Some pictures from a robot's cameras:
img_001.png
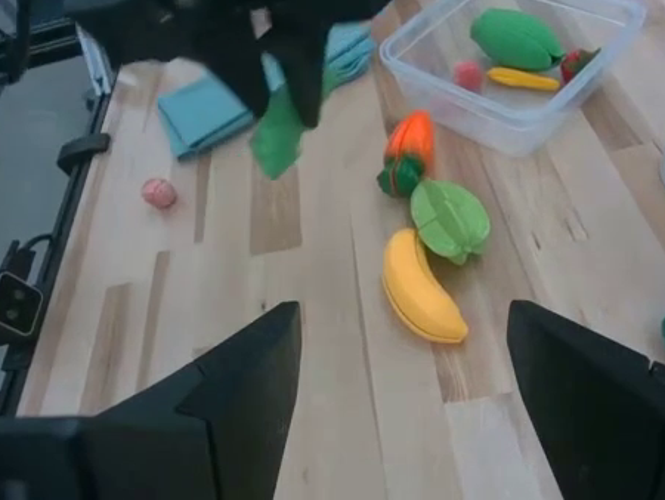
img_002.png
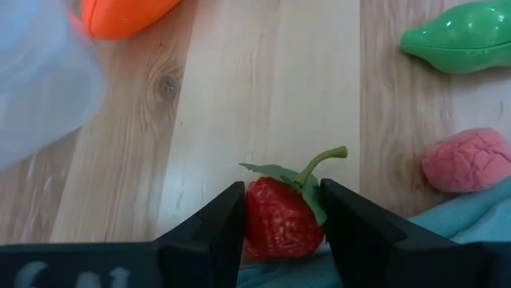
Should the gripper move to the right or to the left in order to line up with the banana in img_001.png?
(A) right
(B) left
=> (A) right
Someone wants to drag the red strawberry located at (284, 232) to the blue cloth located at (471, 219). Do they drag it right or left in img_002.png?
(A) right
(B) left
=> (A) right
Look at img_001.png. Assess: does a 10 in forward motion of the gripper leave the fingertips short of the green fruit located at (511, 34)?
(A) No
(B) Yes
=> (B) Yes
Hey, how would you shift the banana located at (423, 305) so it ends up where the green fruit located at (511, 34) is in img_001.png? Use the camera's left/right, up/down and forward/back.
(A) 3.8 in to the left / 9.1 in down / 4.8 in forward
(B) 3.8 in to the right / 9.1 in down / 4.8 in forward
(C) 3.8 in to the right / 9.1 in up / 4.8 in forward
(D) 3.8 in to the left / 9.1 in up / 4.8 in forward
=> (C) 3.8 in to the right / 9.1 in up / 4.8 in forward
